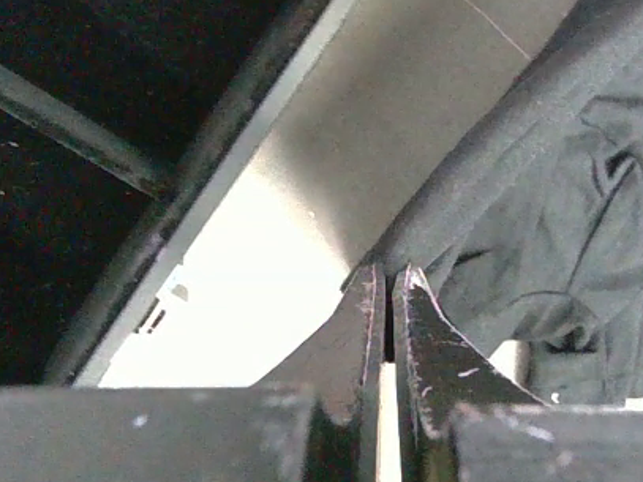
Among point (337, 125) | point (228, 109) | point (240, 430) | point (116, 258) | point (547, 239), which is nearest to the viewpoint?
point (240, 430)

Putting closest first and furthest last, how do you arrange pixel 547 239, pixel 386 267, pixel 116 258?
pixel 386 267 → pixel 116 258 → pixel 547 239

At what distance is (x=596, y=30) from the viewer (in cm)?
15.1

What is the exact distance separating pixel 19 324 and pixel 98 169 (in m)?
0.060

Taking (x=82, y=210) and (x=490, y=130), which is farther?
(x=82, y=210)

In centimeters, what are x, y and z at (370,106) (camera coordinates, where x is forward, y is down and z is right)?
(23.8, -5.2, 1.9)

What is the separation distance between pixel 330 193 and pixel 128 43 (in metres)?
0.090

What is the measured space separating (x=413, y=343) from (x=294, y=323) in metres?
0.163

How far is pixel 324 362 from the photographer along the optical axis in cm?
9.0

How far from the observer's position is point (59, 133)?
0.166m

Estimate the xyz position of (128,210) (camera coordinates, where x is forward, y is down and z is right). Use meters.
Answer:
(0.226, -0.011, -0.068)

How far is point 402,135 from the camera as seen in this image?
244 mm

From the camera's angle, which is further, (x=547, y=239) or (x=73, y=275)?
(x=547, y=239)

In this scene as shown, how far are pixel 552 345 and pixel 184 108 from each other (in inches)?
7.67

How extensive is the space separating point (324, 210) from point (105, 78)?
92 mm

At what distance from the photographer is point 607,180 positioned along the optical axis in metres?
0.267

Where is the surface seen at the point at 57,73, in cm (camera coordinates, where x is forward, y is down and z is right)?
(21.0, -5.6, -8.7)

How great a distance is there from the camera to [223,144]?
158 millimetres

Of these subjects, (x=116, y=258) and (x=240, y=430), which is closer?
(x=240, y=430)

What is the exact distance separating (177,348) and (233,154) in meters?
0.115

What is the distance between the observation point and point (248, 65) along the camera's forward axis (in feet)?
0.649

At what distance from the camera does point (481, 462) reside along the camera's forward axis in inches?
1.25

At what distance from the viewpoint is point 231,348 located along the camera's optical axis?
9.95 inches
